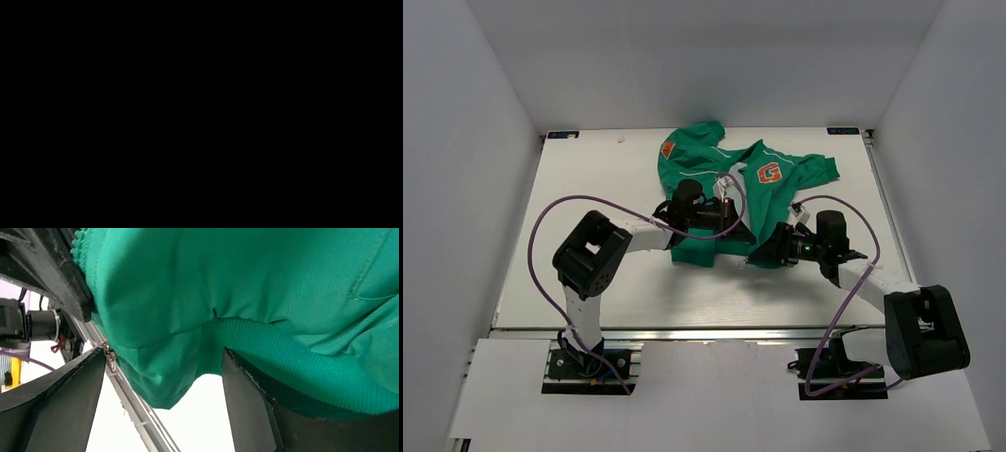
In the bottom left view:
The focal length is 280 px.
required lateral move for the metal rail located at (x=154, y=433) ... left
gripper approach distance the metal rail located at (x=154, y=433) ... 2.2 centimeters
